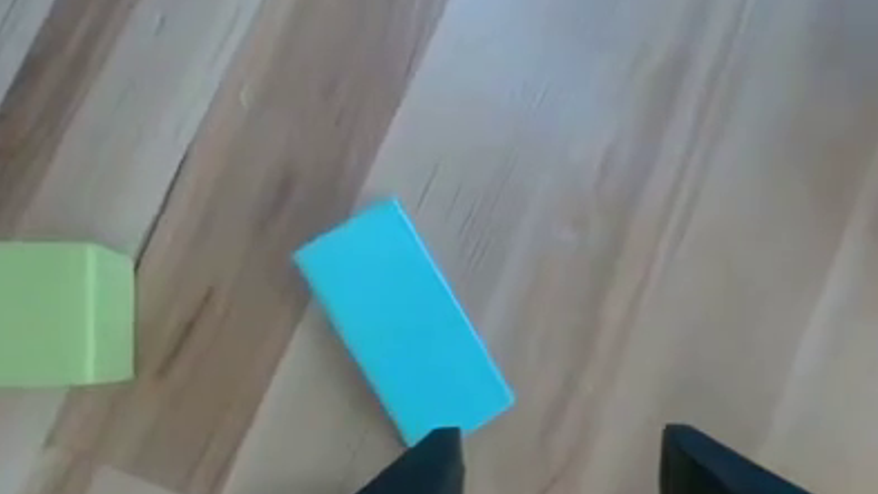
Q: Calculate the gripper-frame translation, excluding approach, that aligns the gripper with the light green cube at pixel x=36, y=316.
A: 0.108 m to the left and 0.006 m up.
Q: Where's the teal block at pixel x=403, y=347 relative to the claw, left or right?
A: Left.
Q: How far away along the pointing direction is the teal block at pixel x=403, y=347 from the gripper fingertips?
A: About 0.072 m.
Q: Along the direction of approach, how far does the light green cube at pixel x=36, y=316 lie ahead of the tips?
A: About 0.047 m.
